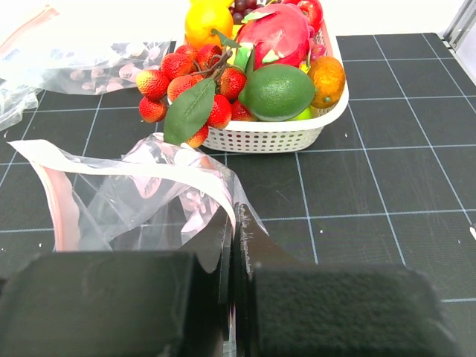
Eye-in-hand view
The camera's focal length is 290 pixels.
### Working rightmost-first in the camera view, which should be grasped before the other, the glossy green round fruit seen at (277,93) or the smooth green leaf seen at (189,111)?
the glossy green round fruit

### Suppose the robot is aiming for the smooth green leaf but is positioned above the glossy green round fruit seen at (277,93) by mistake. To fix this, should it move right or left?
left

